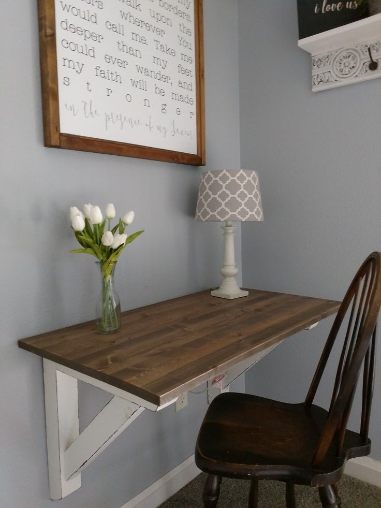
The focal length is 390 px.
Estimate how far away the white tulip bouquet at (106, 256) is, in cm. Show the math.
Opposite edges: (109, 203), (115, 331)
Physical span ≈ 35.7 cm
Apparent span = √((115 - 109)² + (331 - 203)²) = 128 px
Depth = focal length × physical span / apparent span = 390 × 35.7 / 128 = 108.8 cm
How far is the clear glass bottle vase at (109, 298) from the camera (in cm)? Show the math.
Opposite edges: (110, 267), (110, 333)
Physical span ≈ 18.5 cm
Apparent span = 333 - 267 = 66 px
Depth = focal length × physical span / apparent span = 390 × 18.5 / 66 = 109.3 cm
